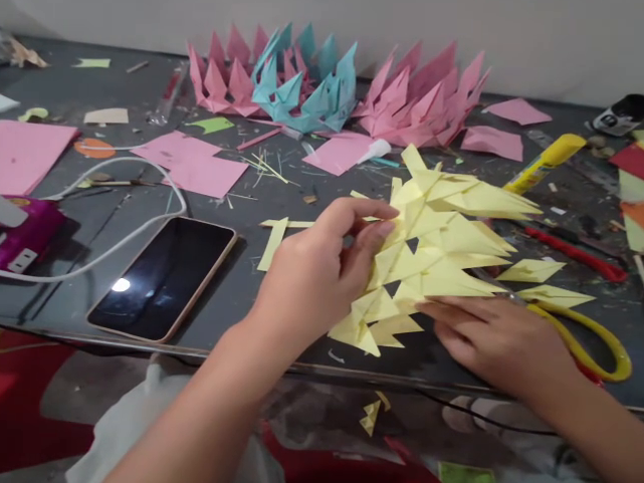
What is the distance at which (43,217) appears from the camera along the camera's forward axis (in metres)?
0.291

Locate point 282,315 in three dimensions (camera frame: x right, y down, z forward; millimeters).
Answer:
(-22, 55, 172)

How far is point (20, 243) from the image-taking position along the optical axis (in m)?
0.266

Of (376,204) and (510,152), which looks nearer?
(376,204)

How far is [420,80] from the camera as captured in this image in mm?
487

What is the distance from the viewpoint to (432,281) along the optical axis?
200mm

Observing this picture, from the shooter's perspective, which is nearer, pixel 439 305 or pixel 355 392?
pixel 439 305

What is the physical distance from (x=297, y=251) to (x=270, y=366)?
0.282 ft

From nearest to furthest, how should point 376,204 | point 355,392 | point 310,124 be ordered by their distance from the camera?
1. point 376,204
2. point 310,124
3. point 355,392

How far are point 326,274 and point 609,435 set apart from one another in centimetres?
23.9

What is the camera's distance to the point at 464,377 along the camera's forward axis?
257 mm

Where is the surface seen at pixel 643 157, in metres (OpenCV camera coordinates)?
(0.460, -0.156, 0.497)

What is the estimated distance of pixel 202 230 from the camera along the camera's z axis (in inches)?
12.53

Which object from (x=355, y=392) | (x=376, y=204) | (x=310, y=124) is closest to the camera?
(x=376, y=204)

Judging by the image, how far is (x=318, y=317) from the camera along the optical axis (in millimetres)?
174

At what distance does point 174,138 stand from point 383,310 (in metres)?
0.394

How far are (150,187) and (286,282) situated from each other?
0.280 meters

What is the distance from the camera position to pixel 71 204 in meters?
0.331

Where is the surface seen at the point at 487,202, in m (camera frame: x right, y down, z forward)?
(0.105, -0.032, 0.211)

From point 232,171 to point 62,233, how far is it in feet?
0.649

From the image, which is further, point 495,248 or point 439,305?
point 439,305

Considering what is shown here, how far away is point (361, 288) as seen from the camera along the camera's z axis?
0.184 meters

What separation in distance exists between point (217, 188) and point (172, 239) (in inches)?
4.09
